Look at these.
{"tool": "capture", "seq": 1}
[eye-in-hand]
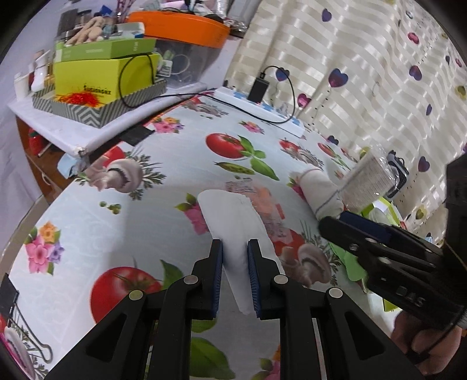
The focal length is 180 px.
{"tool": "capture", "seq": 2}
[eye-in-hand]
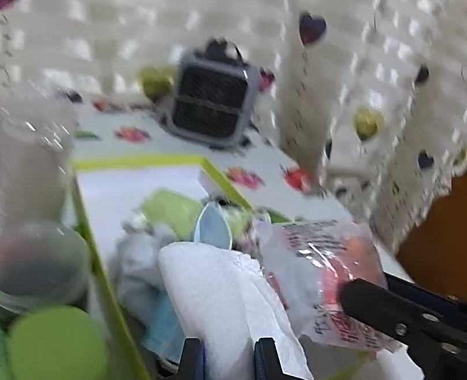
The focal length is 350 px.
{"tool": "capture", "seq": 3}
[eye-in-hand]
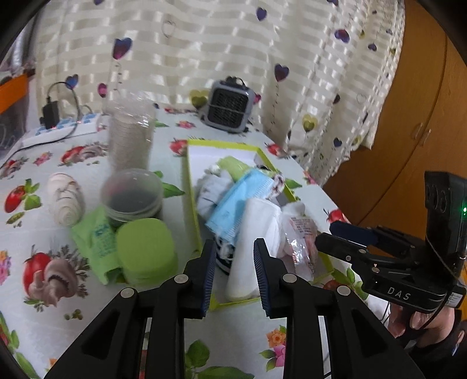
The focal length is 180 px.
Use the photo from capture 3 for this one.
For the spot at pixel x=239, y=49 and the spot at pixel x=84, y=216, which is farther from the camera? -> The spot at pixel x=239, y=49.
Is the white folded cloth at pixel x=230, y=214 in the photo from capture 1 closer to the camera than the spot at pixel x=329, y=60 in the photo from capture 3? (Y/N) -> Y.
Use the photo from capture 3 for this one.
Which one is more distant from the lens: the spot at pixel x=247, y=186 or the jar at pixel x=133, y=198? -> The spot at pixel x=247, y=186.
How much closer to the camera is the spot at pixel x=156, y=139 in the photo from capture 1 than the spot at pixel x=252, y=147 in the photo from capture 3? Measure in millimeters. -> 128mm.
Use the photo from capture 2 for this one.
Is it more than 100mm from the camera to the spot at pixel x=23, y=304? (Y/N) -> Y.
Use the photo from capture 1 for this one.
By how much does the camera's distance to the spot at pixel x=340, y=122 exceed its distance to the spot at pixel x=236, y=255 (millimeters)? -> Around 366mm.
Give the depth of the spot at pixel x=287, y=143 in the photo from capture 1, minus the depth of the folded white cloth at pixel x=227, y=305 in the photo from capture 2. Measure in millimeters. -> 251mm.
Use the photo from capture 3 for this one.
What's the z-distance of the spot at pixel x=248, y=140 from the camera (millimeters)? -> Around 467mm.
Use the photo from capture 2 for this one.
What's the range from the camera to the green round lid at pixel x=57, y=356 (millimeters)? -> Around 134mm.
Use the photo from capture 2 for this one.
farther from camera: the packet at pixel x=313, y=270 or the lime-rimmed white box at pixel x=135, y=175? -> The lime-rimmed white box.
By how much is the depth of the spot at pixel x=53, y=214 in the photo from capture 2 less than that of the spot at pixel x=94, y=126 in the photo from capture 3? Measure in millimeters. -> 52mm.
